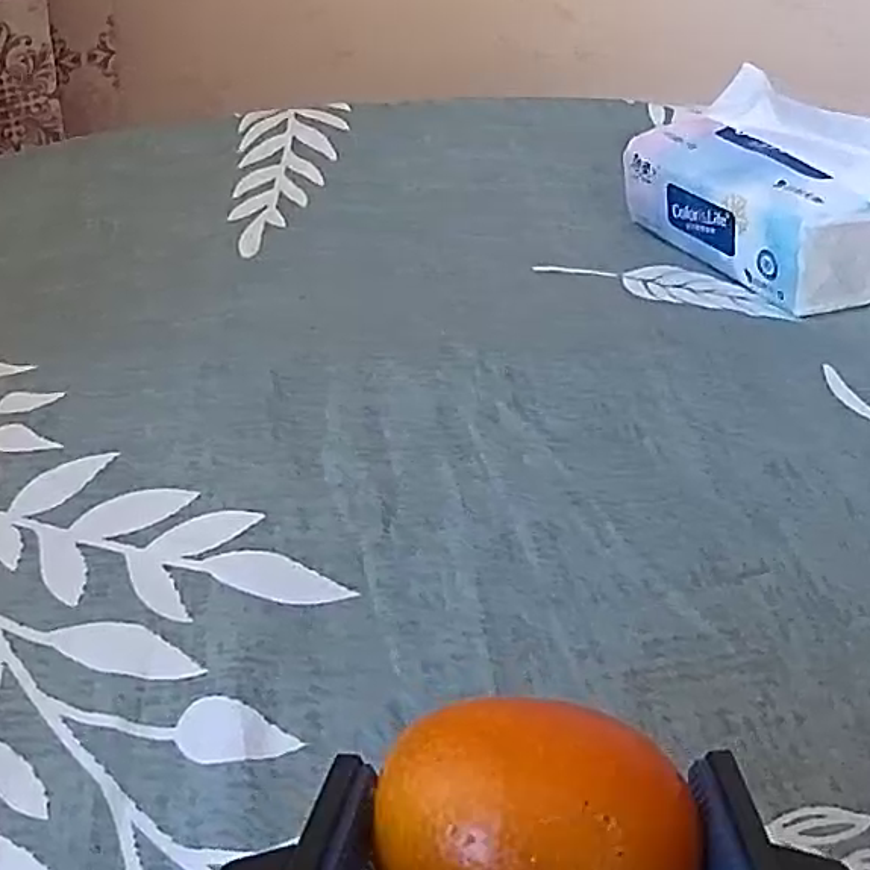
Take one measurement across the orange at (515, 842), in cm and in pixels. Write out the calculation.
Real size ≈ 3.8 cm
Opposite edges: (374, 833), (699, 855)
Size in pixels = sqrt((699 - 374)^2 + (855 - 833)^2) = 326 px
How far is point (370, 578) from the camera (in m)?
0.236
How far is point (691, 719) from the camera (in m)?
0.204
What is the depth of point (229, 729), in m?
0.194
